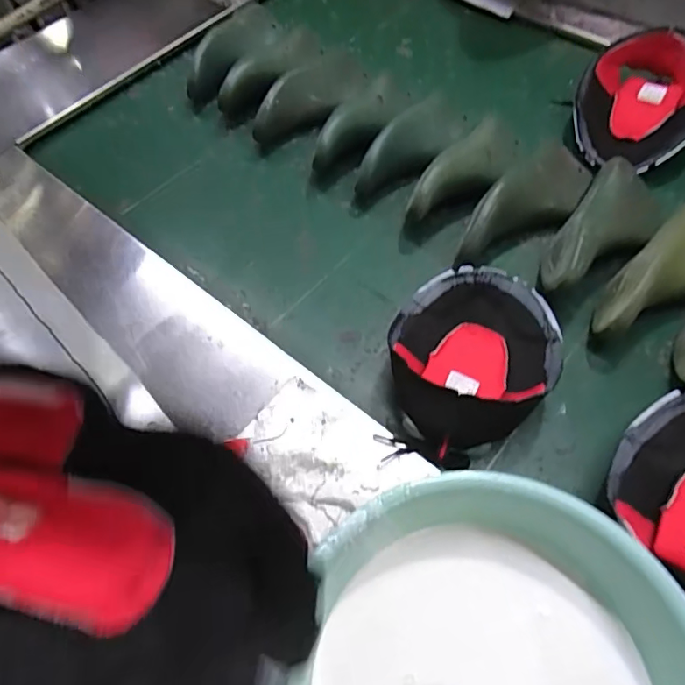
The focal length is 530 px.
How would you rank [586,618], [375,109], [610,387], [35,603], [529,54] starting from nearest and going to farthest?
[35,603], [586,618], [610,387], [375,109], [529,54]

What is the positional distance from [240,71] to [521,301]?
57.2cm

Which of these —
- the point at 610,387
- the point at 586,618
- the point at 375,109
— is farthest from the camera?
the point at 375,109

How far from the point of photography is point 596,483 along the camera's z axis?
0.561 metres

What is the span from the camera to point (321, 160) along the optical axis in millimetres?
775

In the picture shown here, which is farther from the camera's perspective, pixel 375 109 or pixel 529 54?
pixel 529 54

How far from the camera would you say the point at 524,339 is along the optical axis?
62.4cm

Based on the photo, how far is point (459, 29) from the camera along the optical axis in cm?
96.1

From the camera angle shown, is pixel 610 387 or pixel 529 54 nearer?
pixel 610 387

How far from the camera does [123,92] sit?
87.7 centimetres

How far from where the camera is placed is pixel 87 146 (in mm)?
821

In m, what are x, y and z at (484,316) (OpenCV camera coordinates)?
(0.173, -0.032, 0.644)

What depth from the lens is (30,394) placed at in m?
0.237

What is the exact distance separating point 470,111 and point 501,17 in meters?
0.273

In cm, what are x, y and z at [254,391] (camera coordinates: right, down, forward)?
(-9.9, 5.4, 60.1)

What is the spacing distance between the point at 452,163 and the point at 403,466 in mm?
407

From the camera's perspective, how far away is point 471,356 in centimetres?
60.9

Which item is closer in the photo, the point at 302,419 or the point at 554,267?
the point at 302,419

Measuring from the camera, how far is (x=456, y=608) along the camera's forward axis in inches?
17.87

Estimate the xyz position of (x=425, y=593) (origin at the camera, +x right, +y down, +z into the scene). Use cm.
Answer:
(7.0, 21.2, 46.0)

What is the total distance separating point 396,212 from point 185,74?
44.3 centimetres

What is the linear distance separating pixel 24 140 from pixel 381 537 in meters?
0.774

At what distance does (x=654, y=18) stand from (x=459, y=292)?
2.110 feet
